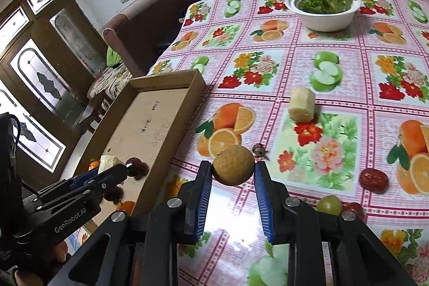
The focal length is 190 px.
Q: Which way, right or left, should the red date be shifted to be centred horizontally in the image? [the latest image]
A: left
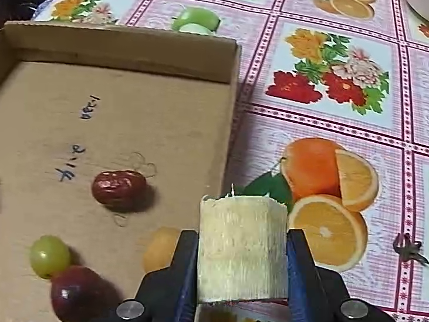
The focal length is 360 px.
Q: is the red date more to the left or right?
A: left
